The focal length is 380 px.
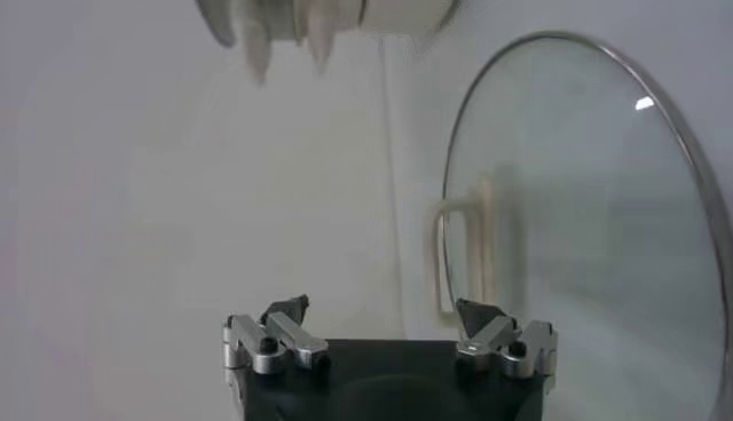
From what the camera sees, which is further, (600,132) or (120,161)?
(120,161)

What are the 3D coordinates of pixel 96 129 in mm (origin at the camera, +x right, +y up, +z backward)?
(-454, 138, -624)

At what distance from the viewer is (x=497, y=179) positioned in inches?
12.13

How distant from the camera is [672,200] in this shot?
163 millimetres

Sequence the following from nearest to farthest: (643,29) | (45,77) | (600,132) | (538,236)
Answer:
(643,29) → (600,132) → (538,236) → (45,77)

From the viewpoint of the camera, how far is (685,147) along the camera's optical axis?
15.4cm

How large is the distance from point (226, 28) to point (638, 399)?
385mm

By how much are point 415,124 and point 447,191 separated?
13.5 centimetres

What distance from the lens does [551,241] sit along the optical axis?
9.77 inches

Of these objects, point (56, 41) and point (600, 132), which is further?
point (56, 41)

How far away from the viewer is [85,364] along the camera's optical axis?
2.047 feet

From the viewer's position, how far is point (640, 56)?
17.2 cm

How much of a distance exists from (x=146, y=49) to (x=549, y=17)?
2.150 ft

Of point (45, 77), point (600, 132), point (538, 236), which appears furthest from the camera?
point (45, 77)

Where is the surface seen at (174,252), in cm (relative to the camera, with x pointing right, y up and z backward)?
(-33.2, -6.9, -64.2)

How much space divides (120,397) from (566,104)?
0.77m

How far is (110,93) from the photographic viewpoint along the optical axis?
627 millimetres

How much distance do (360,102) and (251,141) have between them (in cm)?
20.6

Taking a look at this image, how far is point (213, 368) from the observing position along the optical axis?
65.0cm

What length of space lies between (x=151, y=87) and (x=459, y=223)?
0.57 metres

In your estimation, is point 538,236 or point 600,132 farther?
point 538,236

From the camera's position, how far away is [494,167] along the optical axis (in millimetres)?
311

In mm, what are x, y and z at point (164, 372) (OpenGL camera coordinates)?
(-349, -274, -639)
